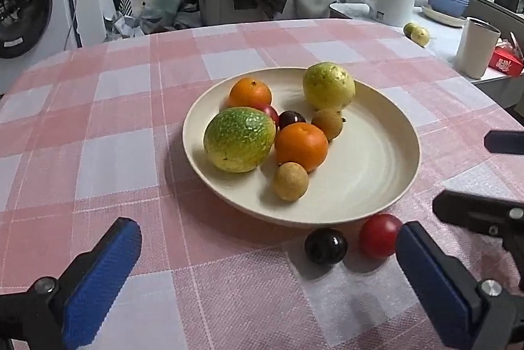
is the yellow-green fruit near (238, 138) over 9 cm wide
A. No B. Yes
A
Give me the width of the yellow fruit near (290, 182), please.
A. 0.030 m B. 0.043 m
A
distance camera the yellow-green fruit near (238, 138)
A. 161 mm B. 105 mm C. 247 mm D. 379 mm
C
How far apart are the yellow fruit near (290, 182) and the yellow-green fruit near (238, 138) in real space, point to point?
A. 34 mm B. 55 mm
B
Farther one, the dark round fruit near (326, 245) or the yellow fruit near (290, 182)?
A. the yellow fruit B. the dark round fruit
A
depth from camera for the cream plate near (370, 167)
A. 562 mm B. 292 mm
B
